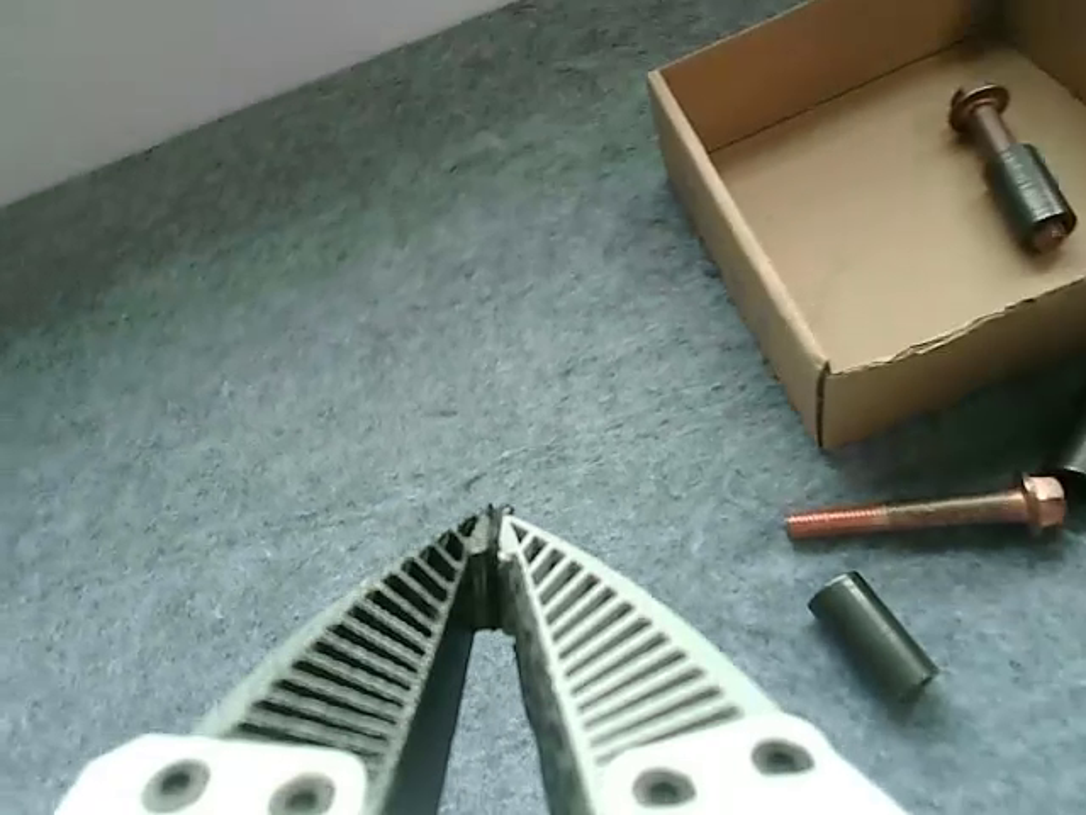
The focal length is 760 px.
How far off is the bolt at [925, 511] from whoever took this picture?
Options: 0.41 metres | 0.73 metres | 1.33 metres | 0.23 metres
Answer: 0.23 metres
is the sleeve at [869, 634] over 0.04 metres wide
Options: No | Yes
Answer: No
